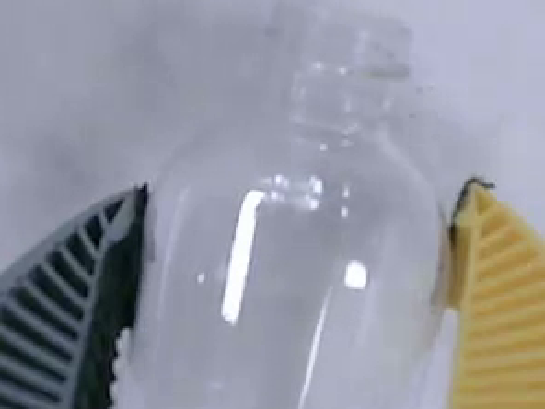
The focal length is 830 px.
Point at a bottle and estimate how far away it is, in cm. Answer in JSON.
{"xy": [291, 304], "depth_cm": 11.5}
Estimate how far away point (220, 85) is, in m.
0.13
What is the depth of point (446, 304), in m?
0.12
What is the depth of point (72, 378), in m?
0.09
